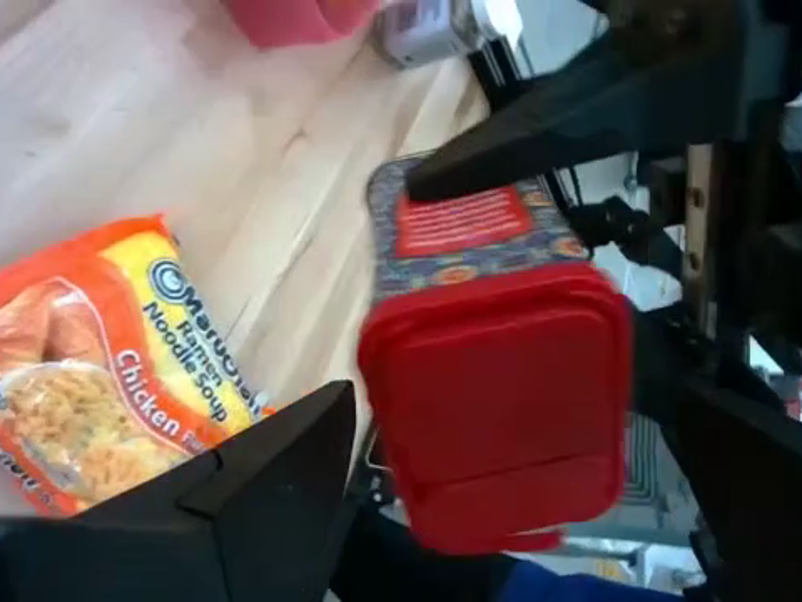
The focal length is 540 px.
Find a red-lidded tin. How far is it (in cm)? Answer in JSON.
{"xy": [493, 345], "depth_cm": 9.4}
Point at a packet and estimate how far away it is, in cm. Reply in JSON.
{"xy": [82, 365], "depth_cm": 22.5}
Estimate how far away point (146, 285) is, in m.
0.26
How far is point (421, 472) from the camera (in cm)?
10.6
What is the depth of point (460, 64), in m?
0.59
